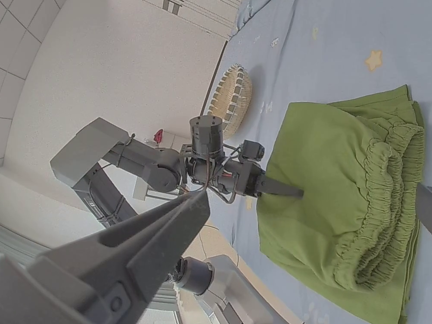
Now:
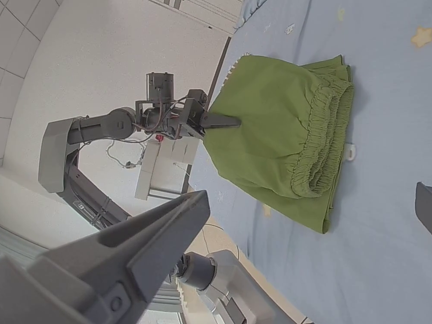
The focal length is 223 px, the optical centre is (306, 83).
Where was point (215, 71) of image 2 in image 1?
[213, 72]
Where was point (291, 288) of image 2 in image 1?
[264, 270]
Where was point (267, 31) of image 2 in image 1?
[256, 42]
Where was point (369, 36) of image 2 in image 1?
[333, 56]
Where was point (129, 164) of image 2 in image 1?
hidden
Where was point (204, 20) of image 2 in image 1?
[202, 25]
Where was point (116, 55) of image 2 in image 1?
[115, 58]
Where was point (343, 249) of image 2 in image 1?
hidden
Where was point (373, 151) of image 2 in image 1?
hidden
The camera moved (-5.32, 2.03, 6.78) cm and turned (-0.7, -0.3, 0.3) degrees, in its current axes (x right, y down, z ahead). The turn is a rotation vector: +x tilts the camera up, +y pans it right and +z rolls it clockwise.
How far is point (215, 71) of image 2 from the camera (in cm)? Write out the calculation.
Match in image 1: (213, 72)
Lens distortion: too large to triangulate
Depth by eye ≈ 324.7 cm
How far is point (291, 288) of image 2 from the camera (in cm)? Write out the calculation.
Match in image 1: (264, 270)
Lens distortion: too large to triangulate
Depth by eye ≈ 28.7 cm
